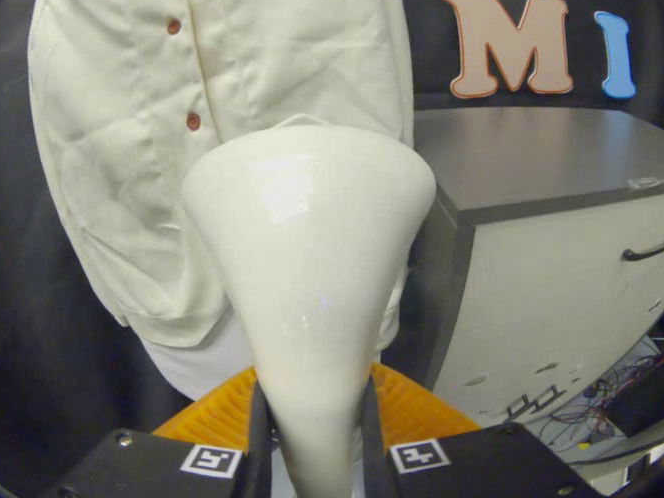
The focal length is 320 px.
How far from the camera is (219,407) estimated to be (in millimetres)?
100

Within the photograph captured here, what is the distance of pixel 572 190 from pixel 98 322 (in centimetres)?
68.9

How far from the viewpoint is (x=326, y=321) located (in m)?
0.11

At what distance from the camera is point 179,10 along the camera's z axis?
0.16 meters

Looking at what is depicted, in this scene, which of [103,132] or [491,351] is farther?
[491,351]

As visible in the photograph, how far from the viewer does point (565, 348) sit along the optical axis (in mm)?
359

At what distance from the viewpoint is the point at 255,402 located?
0.10m

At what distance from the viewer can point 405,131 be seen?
24.1 cm

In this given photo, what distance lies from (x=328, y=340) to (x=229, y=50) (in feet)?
0.77

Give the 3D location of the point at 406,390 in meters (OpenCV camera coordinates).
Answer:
(0.029, 0.063, 0.112)

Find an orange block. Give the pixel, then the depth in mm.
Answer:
(413, 408), 99 mm

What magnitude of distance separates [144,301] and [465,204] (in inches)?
13.93

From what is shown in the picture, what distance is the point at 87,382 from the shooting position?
0.42 meters

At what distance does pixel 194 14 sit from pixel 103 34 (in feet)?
0.31

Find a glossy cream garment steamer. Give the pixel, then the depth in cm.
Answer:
[308,258], 10.9 cm

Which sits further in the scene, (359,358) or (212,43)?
(212,43)

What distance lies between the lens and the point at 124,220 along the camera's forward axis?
10.58 inches

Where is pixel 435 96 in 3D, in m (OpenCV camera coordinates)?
(0.212, -0.346, 0.554)

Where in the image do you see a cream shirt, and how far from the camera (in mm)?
[193,109], 208 mm
